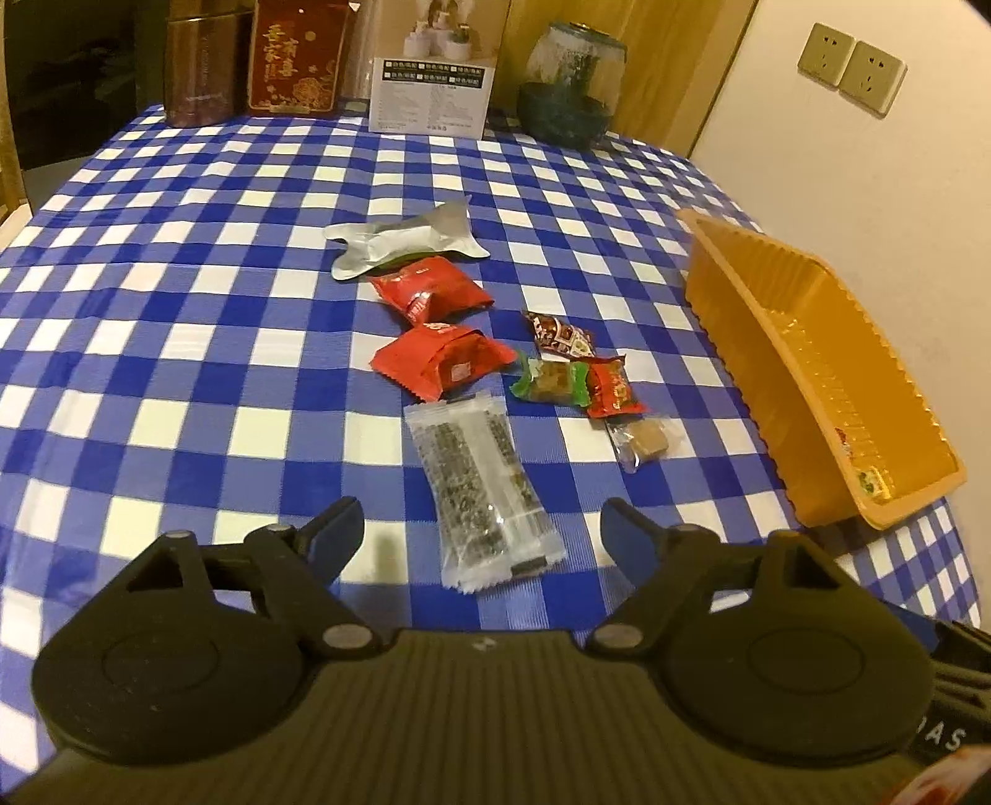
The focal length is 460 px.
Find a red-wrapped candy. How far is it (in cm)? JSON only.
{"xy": [432, 359], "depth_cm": 22.1}
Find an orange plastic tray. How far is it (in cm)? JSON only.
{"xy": [796, 314], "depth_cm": 38.5}
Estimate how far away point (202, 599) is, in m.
0.061
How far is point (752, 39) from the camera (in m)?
0.468
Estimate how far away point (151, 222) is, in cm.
27.4
